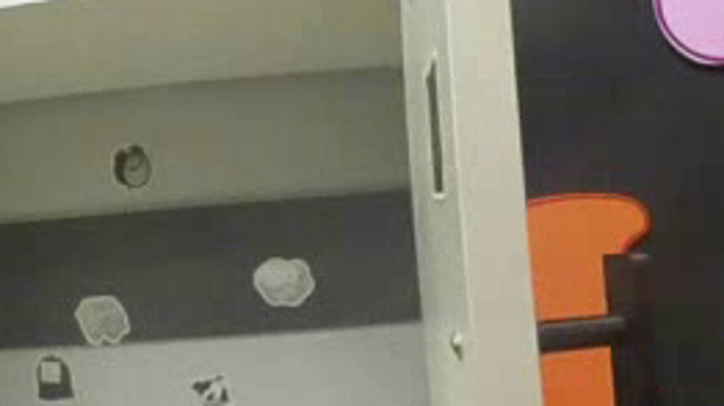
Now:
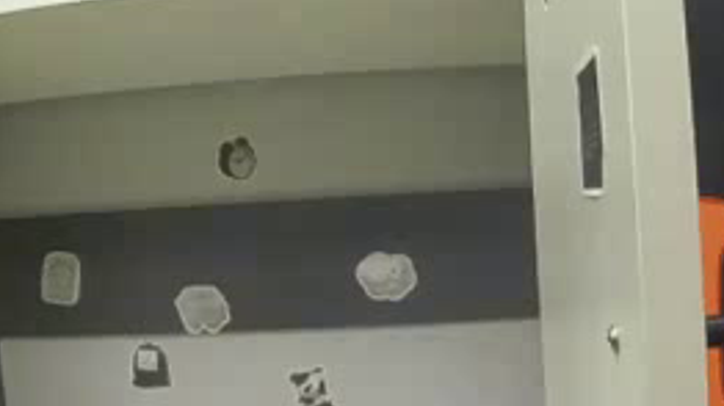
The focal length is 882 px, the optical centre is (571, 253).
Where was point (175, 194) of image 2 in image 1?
[72, 205]
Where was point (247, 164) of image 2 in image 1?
[142, 172]
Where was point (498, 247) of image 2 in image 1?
[389, 250]
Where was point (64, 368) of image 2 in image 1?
out of view
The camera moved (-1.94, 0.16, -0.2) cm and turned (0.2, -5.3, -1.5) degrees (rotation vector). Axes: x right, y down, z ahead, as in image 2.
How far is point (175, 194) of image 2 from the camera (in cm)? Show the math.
Same point in image 1: (72, 205)
Lens distortion: too large to triangulate
Depth ≈ 68.9 cm
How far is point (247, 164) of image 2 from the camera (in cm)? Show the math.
Same point in image 1: (142, 172)
Lens distortion: too large to triangulate
Depth ≈ 69.6 cm
